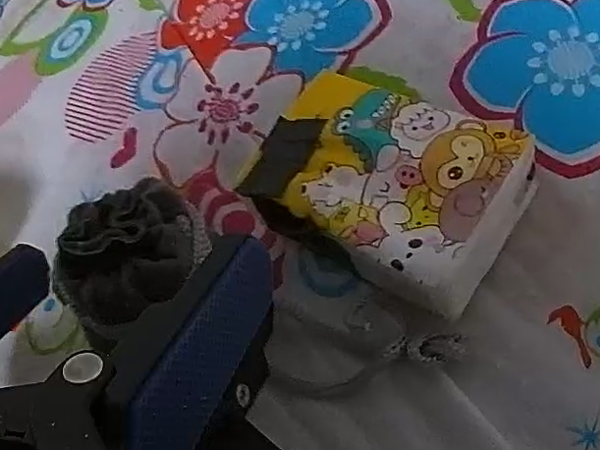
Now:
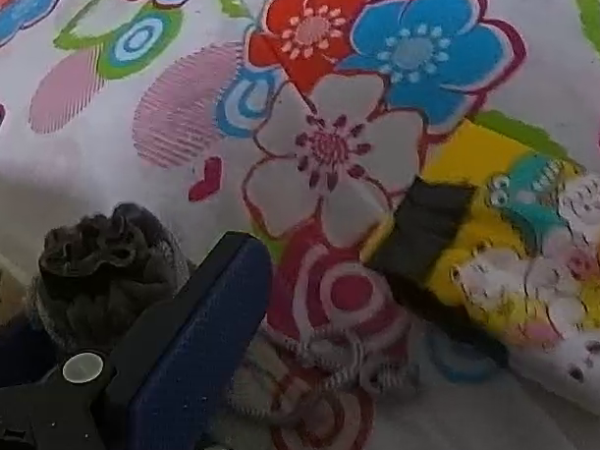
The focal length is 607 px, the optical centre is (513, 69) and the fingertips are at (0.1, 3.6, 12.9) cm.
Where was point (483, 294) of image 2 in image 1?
[325, 204]
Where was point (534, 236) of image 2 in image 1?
[370, 155]
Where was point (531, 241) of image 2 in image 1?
[368, 159]
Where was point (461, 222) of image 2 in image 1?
[313, 150]
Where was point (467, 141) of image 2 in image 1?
[324, 85]
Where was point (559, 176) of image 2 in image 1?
[395, 106]
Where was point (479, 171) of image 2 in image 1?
[331, 108]
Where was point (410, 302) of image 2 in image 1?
[279, 224]
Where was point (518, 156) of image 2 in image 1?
[364, 93]
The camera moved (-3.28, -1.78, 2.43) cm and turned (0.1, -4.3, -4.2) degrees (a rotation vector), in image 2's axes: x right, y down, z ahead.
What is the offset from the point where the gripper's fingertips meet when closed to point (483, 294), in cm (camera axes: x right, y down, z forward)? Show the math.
Match in image 1: (325, 204)
Lens distortion: too large to triangulate
Estimated depth ≈ 12.7 cm
Right of the camera ≈ -0.7 cm
Down from the camera ≈ 4.9 cm
From the fingertips = (right, down, depth) - fingertips = (-0.7, 4.9, 12.7) - (0.1, 3.6, 12.9) = (-0.8, 1.3, -0.2) cm
Would the fingertips close on that exact spot? maybe
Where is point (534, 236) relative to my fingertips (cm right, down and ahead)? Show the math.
Match in image 1: (370, 155)
Lens distortion: small
Without the rotation = (370, 155) rotated by (-0.1, 4.3, 4.2) degrees = (411, 146)
Parallax in x = 411 - 534 = -123 px
Pixels from centre = 411 - 513 = -102 px
Depth = (focal length × move right - pixels from centre × move ahead) / parallax = (607 × (-3.28) - (-102) × 2.43) / (-123) = (-1990.96 - (-247.86)) / (-123) = -1743.1 / (-123) = 14.2 cm
Right of the camera = (x - centre x) × depth / focal length = (534 - 513) × 14.2 / 607 = 0.5 cm
Down from the camera = (y - centre y) × depth / focal length = (236 - 69) × 14.2 / 607 = 3.9 cm
From the fingertips = (right, down, depth) - fingertips = (0.5, 3.9, 14.2) - (0.1, 3.6, 12.9) = (0.4, 0.3, 1.3) cm
Would the fingertips close on that exact spot? maybe
